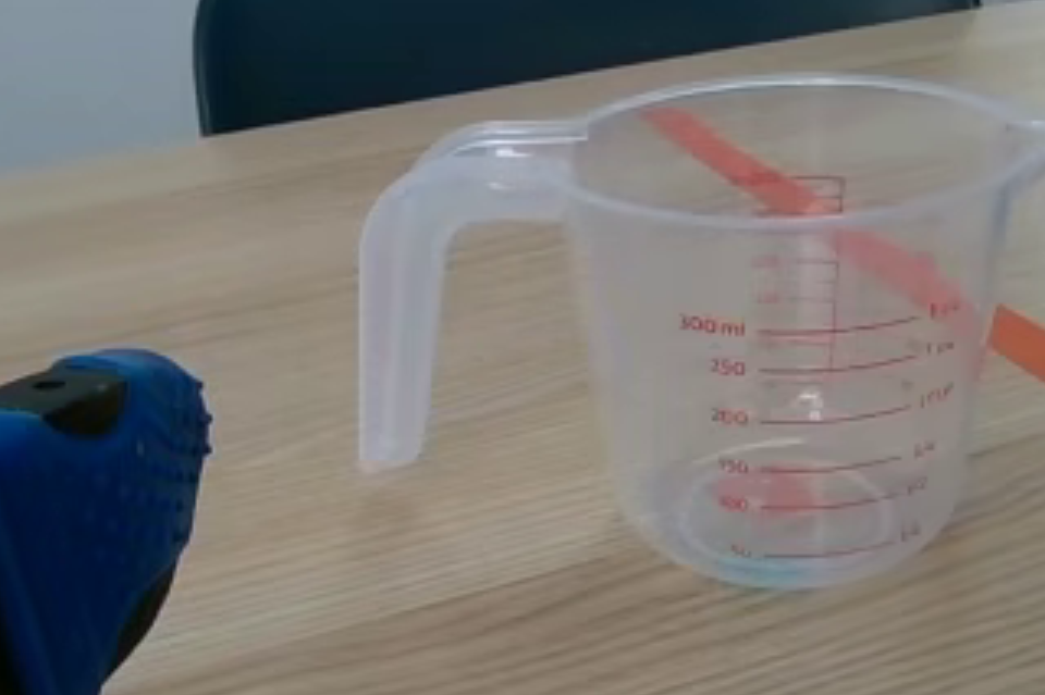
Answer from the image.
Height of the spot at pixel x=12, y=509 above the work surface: 116 millimeters
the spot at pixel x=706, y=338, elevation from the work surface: 61 millimeters
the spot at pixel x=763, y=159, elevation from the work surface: 70 millimeters
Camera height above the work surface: 162 millimeters
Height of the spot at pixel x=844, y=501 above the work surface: 20 millimeters
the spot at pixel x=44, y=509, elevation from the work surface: 114 millimeters
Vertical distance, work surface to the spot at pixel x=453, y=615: 0 millimeters
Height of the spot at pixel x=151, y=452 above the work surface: 111 millimeters
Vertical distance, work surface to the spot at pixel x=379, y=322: 55 millimeters
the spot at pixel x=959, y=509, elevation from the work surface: 0 millimeters
